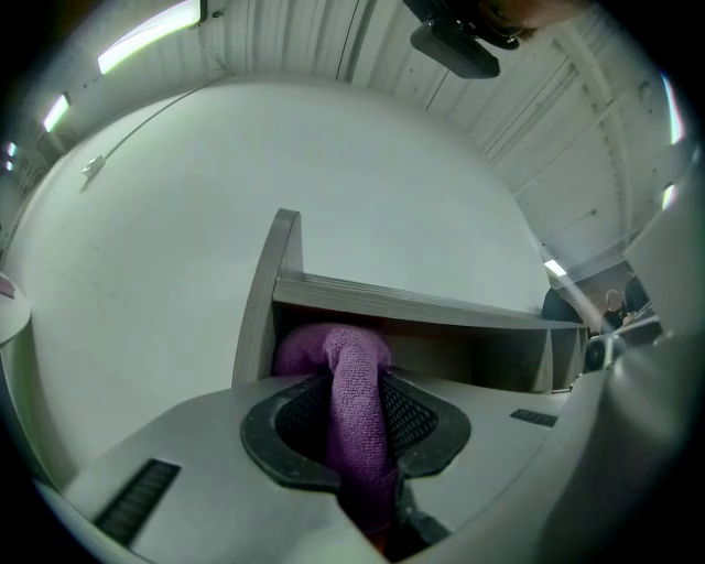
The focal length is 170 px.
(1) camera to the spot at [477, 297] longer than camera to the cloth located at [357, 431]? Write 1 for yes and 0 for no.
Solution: 1
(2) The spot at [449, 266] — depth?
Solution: 30.1 cm
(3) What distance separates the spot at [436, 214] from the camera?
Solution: 34.6 cm
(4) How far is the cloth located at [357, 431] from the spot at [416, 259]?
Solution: 26.6 cm
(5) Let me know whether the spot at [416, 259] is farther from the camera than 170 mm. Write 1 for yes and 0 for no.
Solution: 1
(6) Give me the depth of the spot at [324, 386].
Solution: 9.4 cm
